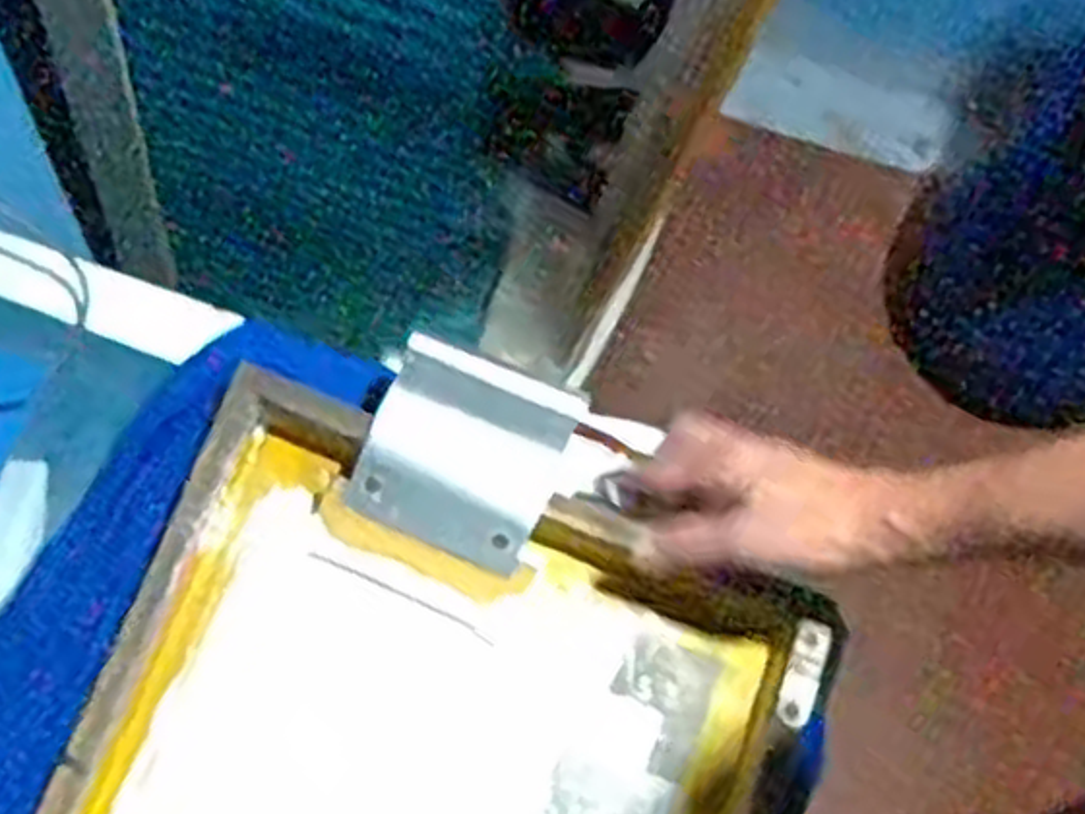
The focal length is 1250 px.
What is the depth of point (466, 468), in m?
0.666
